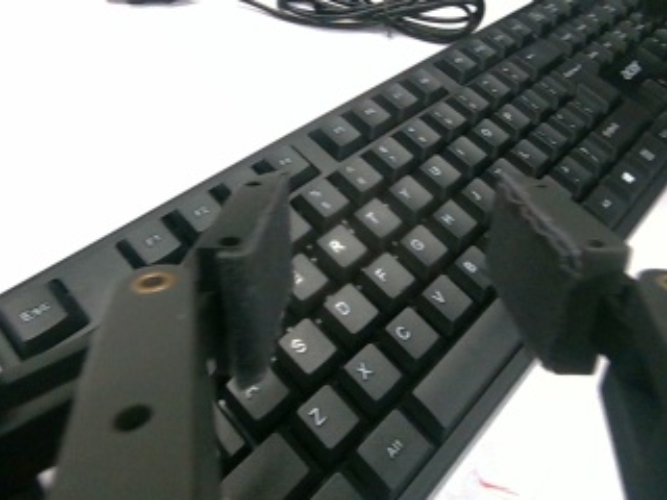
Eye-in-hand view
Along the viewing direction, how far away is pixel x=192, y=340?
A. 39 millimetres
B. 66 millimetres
B

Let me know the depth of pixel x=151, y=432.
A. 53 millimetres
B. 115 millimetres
A

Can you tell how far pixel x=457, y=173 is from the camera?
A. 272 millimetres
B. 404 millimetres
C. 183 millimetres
C

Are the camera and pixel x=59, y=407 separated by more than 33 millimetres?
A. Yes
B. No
A

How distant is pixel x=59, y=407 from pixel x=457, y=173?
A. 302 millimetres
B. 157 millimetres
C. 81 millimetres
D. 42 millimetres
B

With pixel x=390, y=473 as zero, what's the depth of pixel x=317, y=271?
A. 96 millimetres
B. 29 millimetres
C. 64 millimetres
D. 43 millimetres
B

